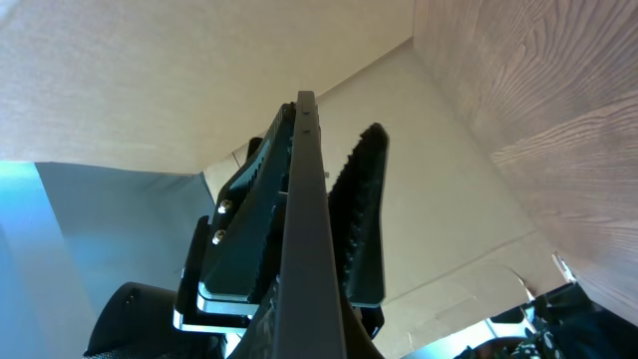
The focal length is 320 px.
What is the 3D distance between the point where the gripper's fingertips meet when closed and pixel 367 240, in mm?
47

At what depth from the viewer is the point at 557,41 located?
370mm

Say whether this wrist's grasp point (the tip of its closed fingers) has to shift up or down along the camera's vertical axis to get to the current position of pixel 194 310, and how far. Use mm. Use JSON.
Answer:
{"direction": "down", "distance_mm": 24}

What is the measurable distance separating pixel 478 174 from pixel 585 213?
13.31 inches

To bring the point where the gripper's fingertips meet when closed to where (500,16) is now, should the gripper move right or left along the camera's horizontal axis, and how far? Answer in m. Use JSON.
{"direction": "right", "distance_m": 0.254}

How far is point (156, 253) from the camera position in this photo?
1.98 m

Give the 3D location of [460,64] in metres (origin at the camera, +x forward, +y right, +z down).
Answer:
(0.661, 0.296, -0.233)

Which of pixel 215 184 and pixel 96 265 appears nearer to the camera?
pixel 215 184

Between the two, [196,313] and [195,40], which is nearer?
[196,313]

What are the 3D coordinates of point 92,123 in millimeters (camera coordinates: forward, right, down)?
(552, -385, -94)

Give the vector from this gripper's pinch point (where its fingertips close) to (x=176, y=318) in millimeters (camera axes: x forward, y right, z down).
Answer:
(45, -60, 26)

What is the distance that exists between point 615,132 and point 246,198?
17.65 inches

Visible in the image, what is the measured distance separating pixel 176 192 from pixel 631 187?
88.39 inches

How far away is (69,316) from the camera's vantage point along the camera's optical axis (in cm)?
156.1

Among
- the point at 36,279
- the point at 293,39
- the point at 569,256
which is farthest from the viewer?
the point at 36,279

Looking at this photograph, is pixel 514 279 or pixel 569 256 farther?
pixel 514 279

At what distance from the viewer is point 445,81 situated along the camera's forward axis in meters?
0.81

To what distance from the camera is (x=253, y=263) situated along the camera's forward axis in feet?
0.43

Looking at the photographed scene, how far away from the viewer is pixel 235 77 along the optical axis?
2.108 feet

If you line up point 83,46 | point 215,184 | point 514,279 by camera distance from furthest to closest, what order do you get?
1. point 215,184
2. point 514,279
3. point 83,46

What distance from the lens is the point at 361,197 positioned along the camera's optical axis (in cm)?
13.4

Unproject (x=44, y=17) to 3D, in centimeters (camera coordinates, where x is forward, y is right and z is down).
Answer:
(35.3, -29.9, -17.6)

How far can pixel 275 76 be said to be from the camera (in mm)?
721

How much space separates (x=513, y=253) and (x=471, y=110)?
0.40m

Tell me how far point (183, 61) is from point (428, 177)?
26.84 inches

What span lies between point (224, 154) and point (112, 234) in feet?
4.19

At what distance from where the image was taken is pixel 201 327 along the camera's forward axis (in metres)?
0.14
